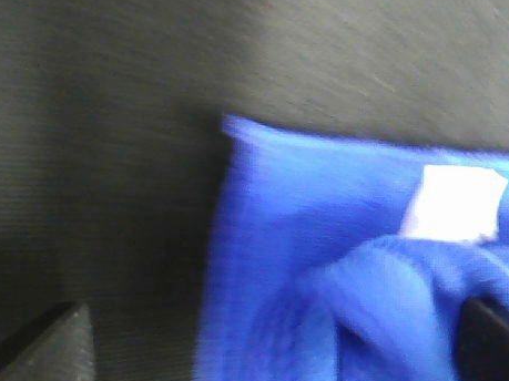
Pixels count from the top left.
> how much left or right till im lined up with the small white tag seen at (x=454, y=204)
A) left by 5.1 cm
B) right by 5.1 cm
B)
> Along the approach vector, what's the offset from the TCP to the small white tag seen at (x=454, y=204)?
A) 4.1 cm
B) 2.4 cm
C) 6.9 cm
A)
